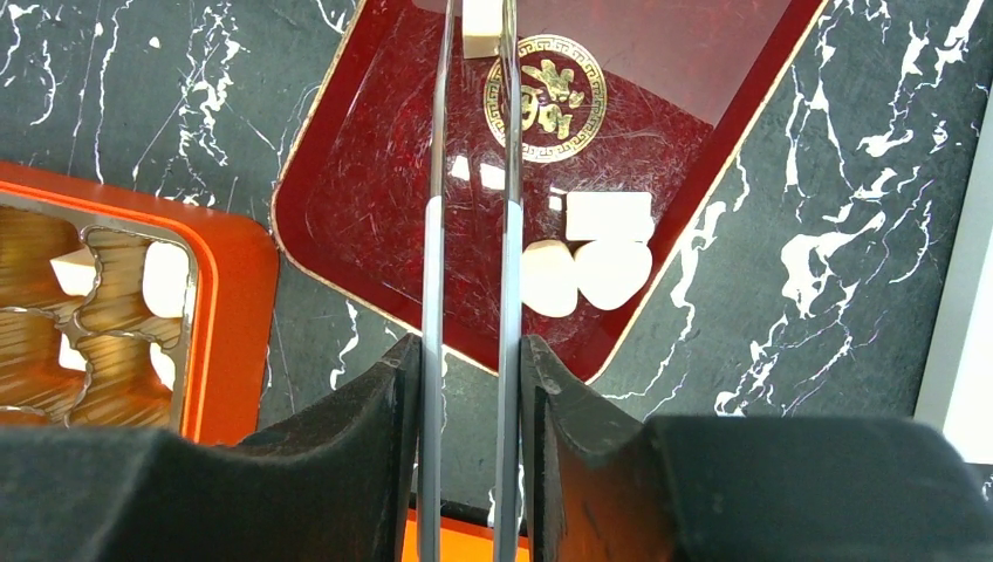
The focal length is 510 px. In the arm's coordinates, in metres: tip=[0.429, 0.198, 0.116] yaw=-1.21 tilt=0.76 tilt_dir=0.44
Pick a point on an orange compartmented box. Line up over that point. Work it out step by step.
Orange compartmented box: at (139, 272)
Spot straight below the gripper: (493, 299)
Gap right in the image ~ -0.152 m
Gap up in the image ~ 0.017 m
Image right, in the arm's axes = (cos(yaw), sin(yaw)) = (cos(-1.21), sin(-1.21)) = (0.353, -0.936)
Image up, in the arm's axes = (-sin(yaw), cos(yaw)) = (0.936, 0.353)
Move = gap right * image right + gap up * image up = -0.152 * (0.353, -0.936) + 0.017 * (0.936, 0.353) = (-0.038, 0.148) m
New position = tip + move = (0.429, 0.198) + (-0.038, 0.148) = (0.391, 0.346) m
Distance to move = sqrt((-0.038)**2 + 0.148**2) = 0.153 m
Already lined up (within 0.02 m)? 0.153 >= 0.02, so no
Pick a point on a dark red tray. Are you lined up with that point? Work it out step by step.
Dark red tray: at (694, 55)
Spot straight below the gripper: (493, 299)
Gap right in the image ~ 0.090 m
Gap up in the image ~ 0.110 m
Image right, in the arm's axes = (cos(yaw), sin(yaw)) = (cos(-1.21), sin(-1.21)) = (0.353, -0.936)
Image up, in the arm's axes = (-sin(yaw), cos(yaw)) = (0.936, 0.353)
Move = gap right * image right + gap up * image up = 0.090 * (0.353, -0.936) + 0.110 * (0.936, 0.353) = (0.135, -0.045) m
New position = tip + move = (0.429, 0.198) + (0.135, -0.045) = (0.564, 0.153) m
Distance to move = sqrt(0.135**2 + (-0.045)**2) = 0.142 m
Lined up (within 0.02 m)? 0.142 >= 0.02, so no
